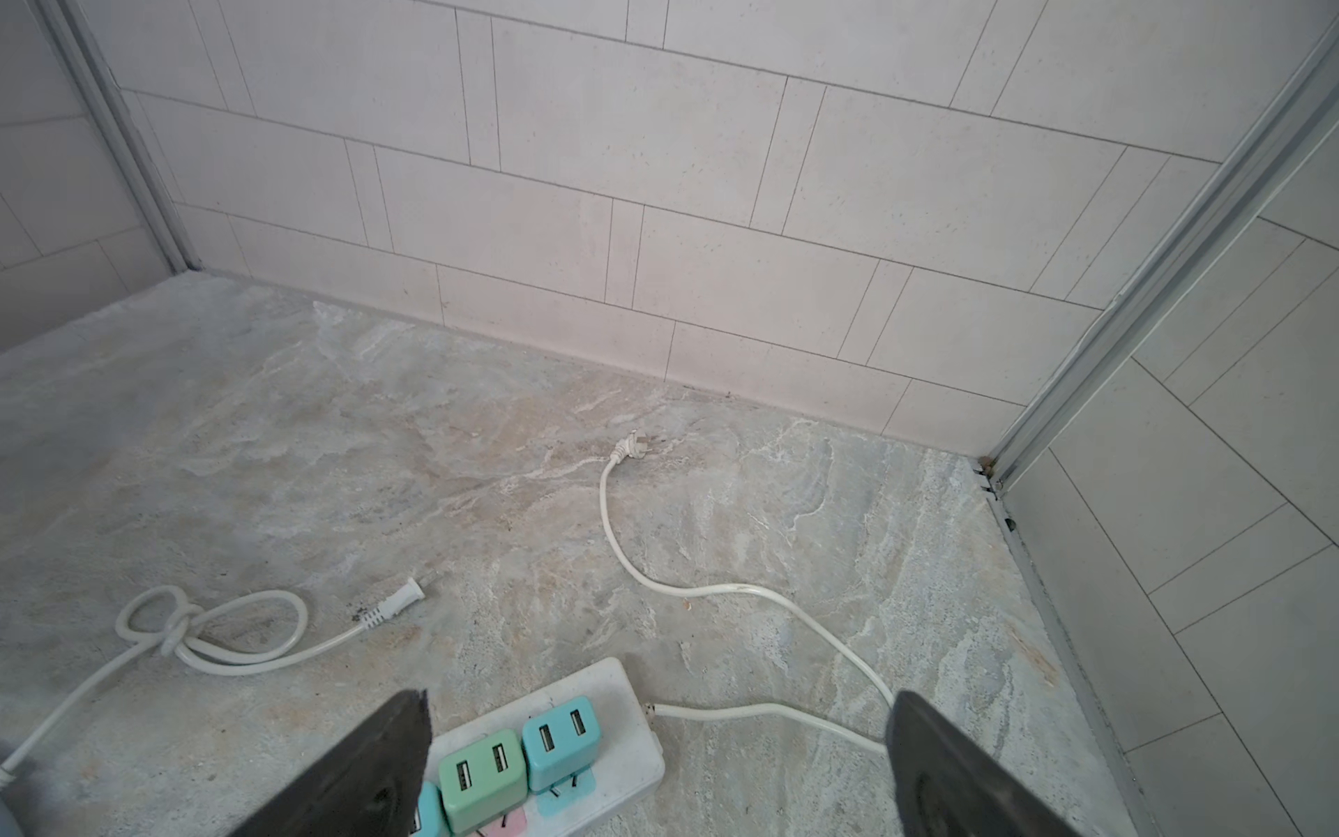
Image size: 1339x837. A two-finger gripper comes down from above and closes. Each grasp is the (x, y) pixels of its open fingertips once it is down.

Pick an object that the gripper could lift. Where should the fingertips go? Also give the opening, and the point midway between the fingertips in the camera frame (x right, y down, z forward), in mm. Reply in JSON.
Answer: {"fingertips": [[372, 635], [429, 589]], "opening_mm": 47, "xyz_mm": [-191, 120, 362]}

